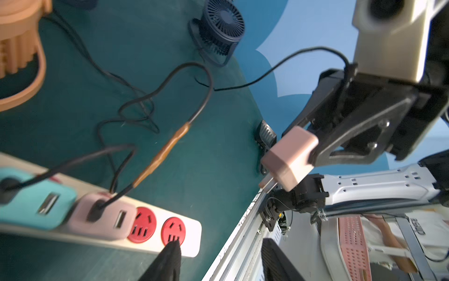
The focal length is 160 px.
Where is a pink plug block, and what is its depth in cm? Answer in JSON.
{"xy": [286, 159], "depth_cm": 12.2}
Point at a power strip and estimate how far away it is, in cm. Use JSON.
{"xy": [153, 245], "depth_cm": 17.8}
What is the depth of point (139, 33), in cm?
29.6
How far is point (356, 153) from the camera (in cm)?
14.1
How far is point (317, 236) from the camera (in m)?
0.692
